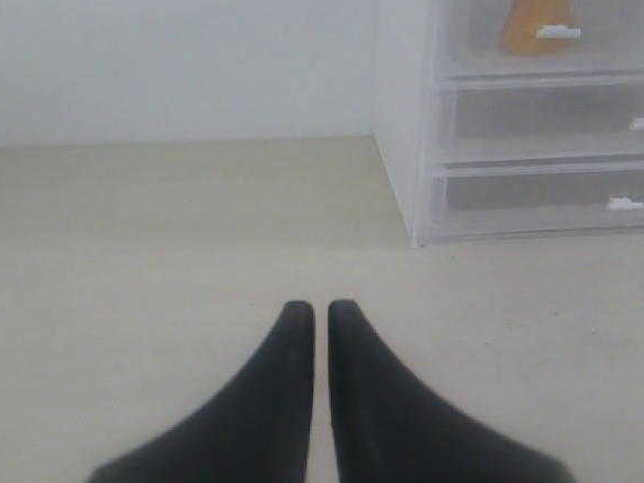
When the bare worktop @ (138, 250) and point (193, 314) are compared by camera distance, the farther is the bare worktop @ (138, 250).
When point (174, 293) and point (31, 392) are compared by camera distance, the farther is point (174, 293).
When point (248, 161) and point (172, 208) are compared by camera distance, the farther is point (248, 161).
